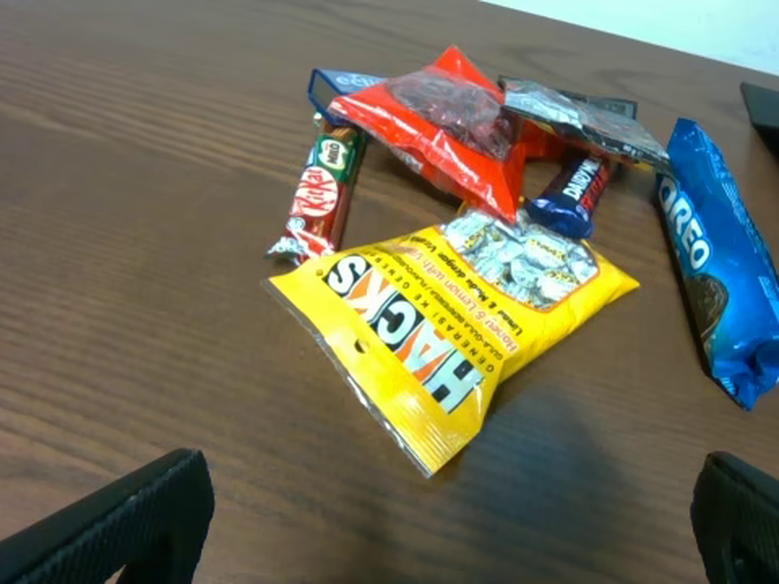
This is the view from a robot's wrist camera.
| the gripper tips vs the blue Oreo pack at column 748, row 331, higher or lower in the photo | Lower |
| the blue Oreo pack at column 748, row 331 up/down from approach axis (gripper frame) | Down: 5.4 centimeters |
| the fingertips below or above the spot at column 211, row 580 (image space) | Above |
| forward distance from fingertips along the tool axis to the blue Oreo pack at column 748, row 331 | 14.5 centimeters |
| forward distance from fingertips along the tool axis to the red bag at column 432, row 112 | 23.2 centimeters |
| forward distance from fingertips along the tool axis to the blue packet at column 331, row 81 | 27.0 centimeters |
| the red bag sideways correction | Left: 0.9 centimeters |
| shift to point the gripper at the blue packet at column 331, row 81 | Left: 7.1 centimeters and up: 4.7 centimeters |
